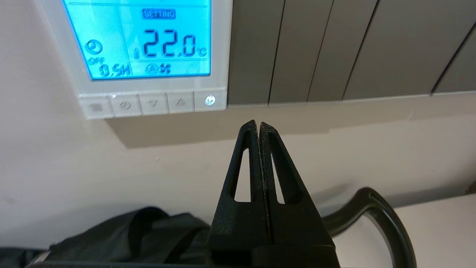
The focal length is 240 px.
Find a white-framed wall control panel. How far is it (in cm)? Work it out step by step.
Pixel: (219, 45)
Edges: (61, 59), (229, 59)
Size in the image = 229 − 61 = 168 px
Physical size ≈ 8.6 cm
Distance from the camera = focal length × physical size ÷ size in the image = 240 × 8.6 ÷ 168 = 12.3 cm
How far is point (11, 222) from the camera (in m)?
0.212
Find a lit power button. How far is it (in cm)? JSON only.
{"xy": [210, 99], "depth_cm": 15.4}
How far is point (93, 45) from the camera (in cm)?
11.9
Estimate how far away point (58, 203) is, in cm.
21.0
